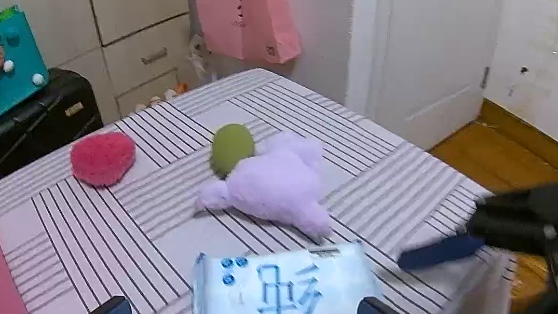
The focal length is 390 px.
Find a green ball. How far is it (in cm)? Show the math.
Pixel: (232, 147)
Edge pixels: (209, 163), (250, 131)
Size in pixels = √((250 − 209)² + (163 − 131)²) = 52 px
Physical size ≈ 4.7 cm
Distance = focal length × physical size / size in pixels = 390 × 4.7 / 52 = 35.2 cm
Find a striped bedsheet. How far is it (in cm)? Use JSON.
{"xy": [112, 222], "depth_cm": 32.3}
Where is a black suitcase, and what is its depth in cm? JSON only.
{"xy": [38, 124], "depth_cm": 80.3}
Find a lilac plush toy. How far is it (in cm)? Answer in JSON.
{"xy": [278, 186], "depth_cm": 29.3}
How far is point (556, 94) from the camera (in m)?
1.15
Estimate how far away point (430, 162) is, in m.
0.36
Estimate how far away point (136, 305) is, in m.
0.26
